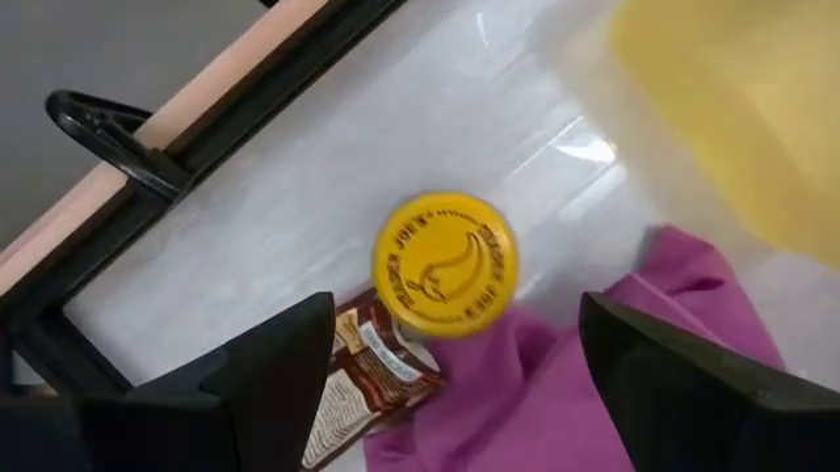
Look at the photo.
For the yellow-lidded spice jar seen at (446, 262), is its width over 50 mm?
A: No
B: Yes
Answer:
B
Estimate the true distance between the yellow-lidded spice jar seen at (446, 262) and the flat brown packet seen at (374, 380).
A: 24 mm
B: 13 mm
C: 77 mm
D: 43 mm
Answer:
C
